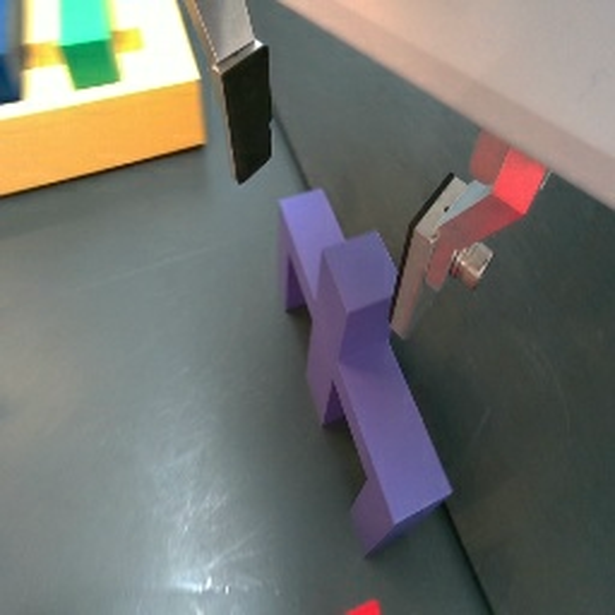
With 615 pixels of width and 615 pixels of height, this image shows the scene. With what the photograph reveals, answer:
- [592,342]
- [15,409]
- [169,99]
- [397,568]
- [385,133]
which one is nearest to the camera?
[592,342]

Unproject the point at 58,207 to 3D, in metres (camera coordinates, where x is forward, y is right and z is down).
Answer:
(0.313, -0.204, -0.063)

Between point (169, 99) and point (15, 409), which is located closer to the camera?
point (15, 409)

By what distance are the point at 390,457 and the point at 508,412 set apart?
3.25 inches

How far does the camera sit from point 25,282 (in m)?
0.28

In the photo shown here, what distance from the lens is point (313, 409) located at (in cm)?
25.2

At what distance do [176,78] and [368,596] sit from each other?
1.049ft

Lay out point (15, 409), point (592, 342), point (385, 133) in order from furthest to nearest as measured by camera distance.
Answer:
point (385, 133)
point (15, 409)
point (592, 342)

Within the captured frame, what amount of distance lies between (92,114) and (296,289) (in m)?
0.20

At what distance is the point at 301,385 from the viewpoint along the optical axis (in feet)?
0.85

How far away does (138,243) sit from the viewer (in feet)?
0.99

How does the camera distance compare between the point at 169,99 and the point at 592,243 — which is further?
the point at 169,99

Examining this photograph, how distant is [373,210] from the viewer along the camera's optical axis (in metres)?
0.28

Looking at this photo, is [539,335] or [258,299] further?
[258,299]

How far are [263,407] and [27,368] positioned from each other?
6.26 inches

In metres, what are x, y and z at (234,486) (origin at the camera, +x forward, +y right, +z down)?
(0.227, -0.040, 0.082)

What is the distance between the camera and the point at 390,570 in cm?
21.3

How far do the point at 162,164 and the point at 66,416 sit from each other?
18.7 centimetres

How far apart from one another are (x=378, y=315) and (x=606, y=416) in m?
0.12

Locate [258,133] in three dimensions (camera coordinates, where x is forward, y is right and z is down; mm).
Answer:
(165, -19, -57)

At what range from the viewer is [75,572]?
0.659ft

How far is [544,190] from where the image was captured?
0.21 metres

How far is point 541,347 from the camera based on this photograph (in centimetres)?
20.1
